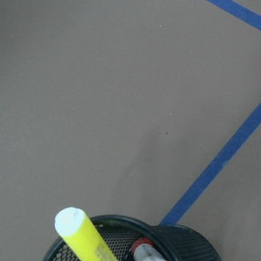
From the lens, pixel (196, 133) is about 284 mm away.
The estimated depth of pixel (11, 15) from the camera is 408 mm.
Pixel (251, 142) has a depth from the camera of 264 mm.
